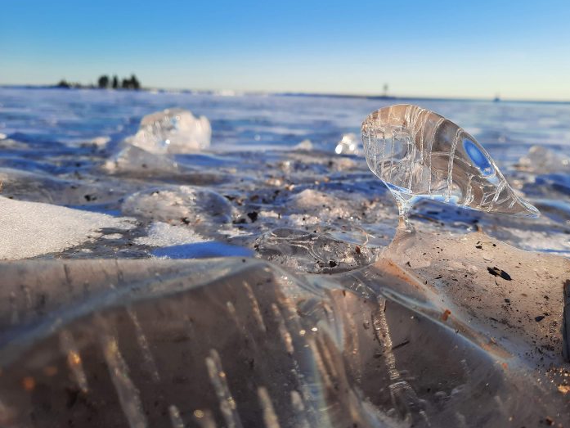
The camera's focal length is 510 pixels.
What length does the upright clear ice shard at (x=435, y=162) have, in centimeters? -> 10.2 cm
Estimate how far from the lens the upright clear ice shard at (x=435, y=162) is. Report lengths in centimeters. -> 26.1 cm
